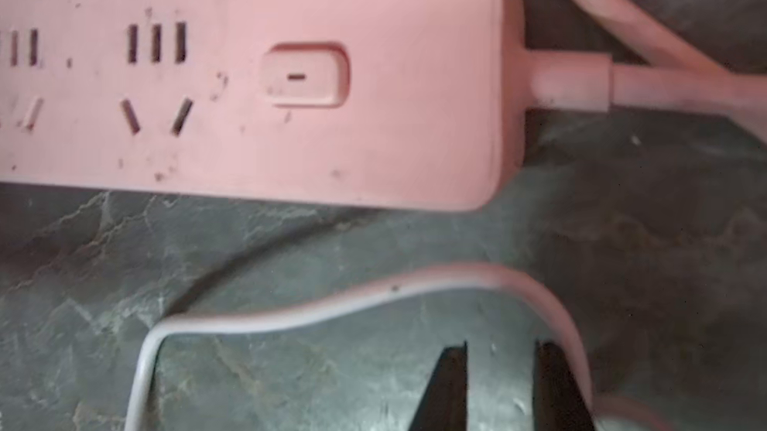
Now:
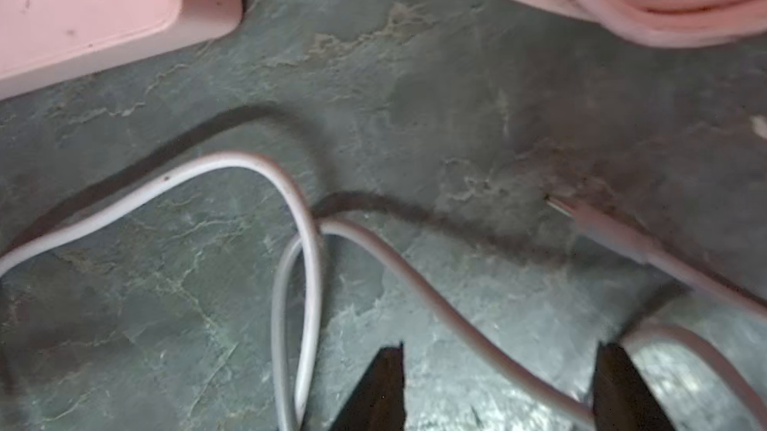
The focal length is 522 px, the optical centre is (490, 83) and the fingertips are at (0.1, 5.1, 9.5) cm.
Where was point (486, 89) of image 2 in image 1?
out of view
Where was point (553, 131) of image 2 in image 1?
out of view
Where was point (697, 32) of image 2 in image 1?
out of view
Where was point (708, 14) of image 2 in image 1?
out of view
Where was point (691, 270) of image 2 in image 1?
out of view
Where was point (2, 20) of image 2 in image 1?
[251, 128]
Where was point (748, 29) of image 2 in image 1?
out of view
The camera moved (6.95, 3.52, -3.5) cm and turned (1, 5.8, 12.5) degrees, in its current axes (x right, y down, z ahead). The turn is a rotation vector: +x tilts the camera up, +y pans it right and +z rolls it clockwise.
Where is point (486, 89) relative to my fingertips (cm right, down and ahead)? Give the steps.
Match in image 1: out of view, so can't triangulate
Depth by eye: about 13.8 cm
Right of the camera = (x - centre x) * depth / focal length = (486 - 490) * 13.8 / 522 = -0.1 cm
Down from the camera = (y - centre y) * depth / focal length = (89 - 83) * 13.8 / 522 = 0.2 cm
From the fingertips = (right, down, depth) - fingertips = (-0.1, 0.2, 13.8) - (0.1, 5.1, 9.5) = (-0.2, -4.9, 4.3) cm
Between the fingers? no
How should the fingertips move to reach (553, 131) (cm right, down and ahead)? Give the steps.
Match in image 1: out of view, so can't triangulate
Depth by eye: about 13.5 cm
Right of the camera = (x - centre x) * depth / focal length = (553 - 490) * 13.5 / 522 = 1.6 cm
Down from the camera = (y - centre y) * depth / focal length = (131 - 83) * 13.5 / 522 = 1.2 cm
From the fingertips = (right, down, depth) - fingertips = (1.6, 1.2, 13.5) - (0.1, 5.1, 9.5) = (1.5, -3.9, 4.0) cm
Between the fingers? no
